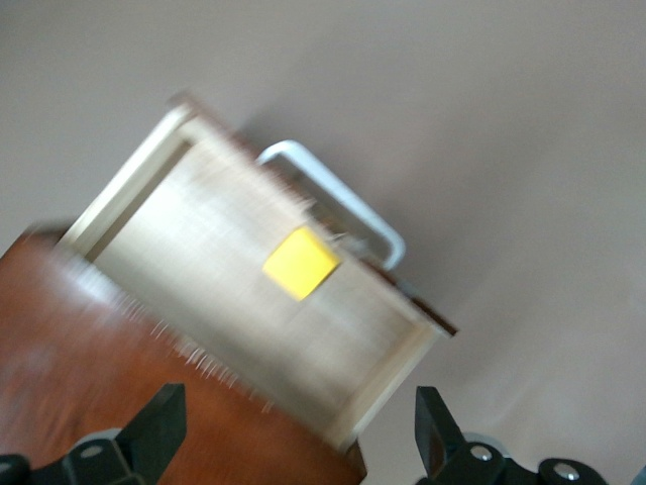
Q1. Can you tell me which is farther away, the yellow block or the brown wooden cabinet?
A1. yellow block

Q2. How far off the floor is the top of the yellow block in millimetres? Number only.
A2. 159

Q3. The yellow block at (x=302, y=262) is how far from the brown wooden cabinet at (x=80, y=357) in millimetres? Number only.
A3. 198

